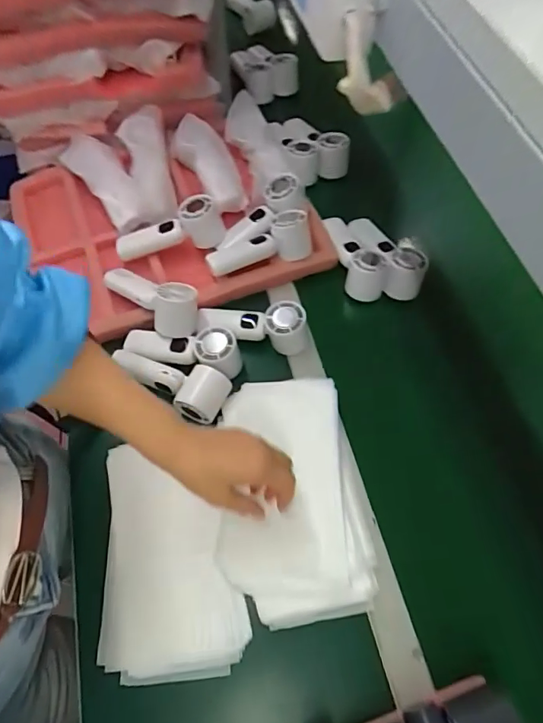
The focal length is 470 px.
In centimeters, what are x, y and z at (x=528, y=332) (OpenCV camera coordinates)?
(62.4, -7.1, 114.1)

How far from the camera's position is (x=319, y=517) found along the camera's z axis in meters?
0.535

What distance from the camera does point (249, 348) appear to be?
64.1 centimetres

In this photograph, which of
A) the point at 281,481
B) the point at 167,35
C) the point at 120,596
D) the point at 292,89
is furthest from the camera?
the point at 292,89

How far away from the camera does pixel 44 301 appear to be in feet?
1.122

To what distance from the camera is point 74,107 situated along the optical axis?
0.735 m

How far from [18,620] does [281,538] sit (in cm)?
26.5

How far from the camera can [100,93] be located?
0.724m

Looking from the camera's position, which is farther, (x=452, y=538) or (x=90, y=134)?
(x=90, y=134)

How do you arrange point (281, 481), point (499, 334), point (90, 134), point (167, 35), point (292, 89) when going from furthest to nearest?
1. point (499, 334)
2. point (292, 89)
3. point (90, 134)
4. point (167, 35)
5. point (281, 481)

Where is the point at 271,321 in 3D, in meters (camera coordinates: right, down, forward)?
(0.000, -0.052, 0.614)

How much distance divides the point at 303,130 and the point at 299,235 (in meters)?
0.301

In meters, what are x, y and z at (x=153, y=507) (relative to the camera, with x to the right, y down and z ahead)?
(-0.140, 0.173, 0.555)

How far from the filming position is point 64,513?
549mm

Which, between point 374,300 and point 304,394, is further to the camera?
point 374,300

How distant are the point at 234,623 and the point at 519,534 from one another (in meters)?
0.341

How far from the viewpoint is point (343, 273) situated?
703 mm

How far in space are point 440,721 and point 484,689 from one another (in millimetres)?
46

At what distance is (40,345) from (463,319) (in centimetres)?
56.3

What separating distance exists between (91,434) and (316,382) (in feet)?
0.949

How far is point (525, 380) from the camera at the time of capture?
1184 mm

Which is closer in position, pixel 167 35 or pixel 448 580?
pixel 448 580

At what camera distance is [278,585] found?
490 millimetres
